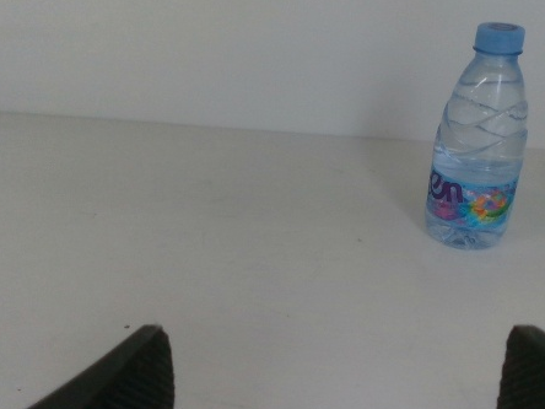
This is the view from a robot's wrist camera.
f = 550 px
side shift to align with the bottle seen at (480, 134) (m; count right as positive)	+0.110
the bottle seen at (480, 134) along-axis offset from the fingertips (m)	0.281
